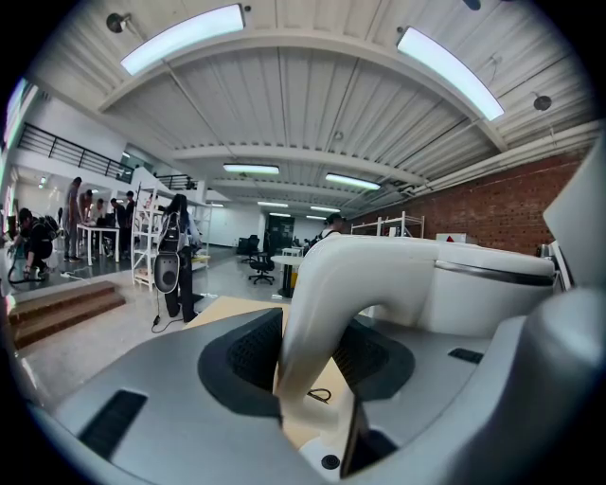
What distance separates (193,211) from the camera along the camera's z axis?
139.98 inches

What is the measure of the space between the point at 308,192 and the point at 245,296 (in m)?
3.532

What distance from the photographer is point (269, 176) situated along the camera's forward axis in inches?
151.87

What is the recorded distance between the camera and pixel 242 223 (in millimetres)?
4991

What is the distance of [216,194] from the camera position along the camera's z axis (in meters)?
4.574

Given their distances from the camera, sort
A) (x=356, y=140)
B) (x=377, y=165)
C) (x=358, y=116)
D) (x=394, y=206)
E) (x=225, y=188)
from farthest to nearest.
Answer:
1. (x=225, y=188)
2. (x=394, y=206)
3. (x=377, y=165)
4. (x=356, y=140)
5. (x=358, y=116)

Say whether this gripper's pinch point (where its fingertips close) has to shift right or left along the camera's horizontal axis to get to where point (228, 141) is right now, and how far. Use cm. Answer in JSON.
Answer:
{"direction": "left", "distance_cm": 145.9}

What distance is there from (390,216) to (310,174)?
8.699ft

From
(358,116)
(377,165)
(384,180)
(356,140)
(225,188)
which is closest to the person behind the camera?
(358,116)

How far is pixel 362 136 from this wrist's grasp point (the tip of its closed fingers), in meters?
2.600

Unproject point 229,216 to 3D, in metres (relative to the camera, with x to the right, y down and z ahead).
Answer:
(-2.824, -0.915, 4.925)

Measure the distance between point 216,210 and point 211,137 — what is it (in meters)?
3.356

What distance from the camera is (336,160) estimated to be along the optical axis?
8.041ft

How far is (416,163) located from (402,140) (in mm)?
792

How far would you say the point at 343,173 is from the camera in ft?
10.747

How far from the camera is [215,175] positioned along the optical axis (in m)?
3.748

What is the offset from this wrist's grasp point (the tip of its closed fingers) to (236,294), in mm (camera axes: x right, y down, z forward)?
(-1347, 977, 2407)

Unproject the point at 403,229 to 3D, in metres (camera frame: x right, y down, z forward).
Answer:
(2.027, -0.232, 2.609)

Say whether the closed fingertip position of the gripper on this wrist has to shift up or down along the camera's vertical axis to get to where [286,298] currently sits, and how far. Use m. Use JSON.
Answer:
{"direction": "down", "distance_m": 1.081}

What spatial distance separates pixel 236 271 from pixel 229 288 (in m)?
1.291

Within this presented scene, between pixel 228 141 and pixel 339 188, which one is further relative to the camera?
pixel 339 188

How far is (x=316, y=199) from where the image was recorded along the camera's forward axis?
16.409 ft

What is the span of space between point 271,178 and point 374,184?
2.856 m

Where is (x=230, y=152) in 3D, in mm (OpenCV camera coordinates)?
(-1428, -1682, 2294)

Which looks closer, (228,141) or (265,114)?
(265,114)

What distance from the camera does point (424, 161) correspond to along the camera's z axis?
2026mm
